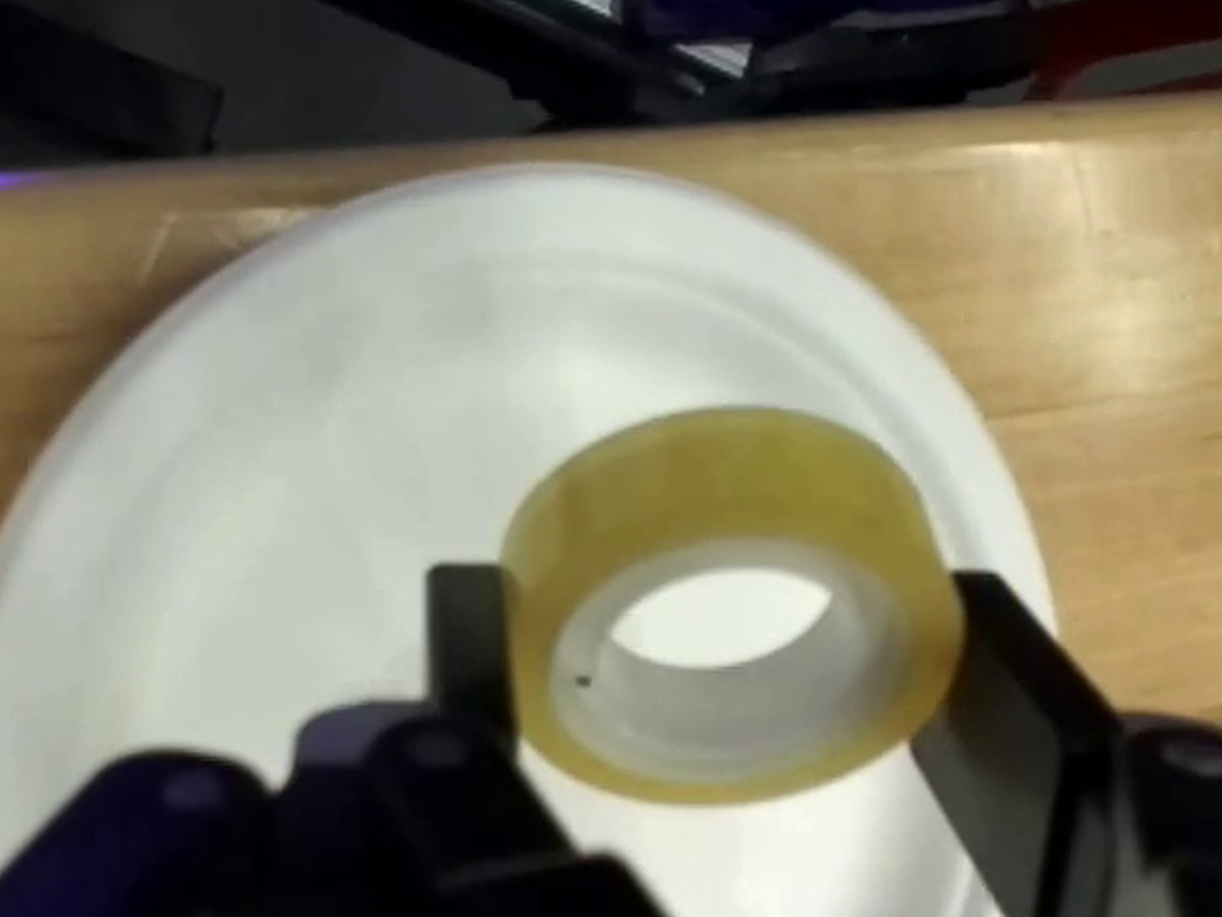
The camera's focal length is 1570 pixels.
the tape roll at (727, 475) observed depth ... 14.9 centimeters.
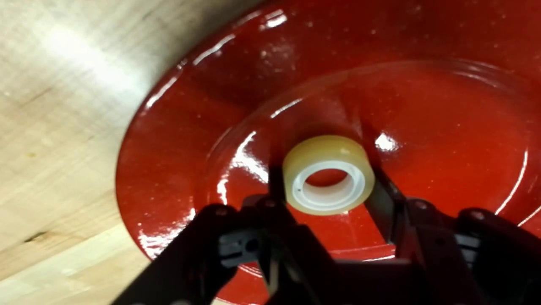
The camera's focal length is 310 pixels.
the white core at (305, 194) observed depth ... 15.9 centimeters.
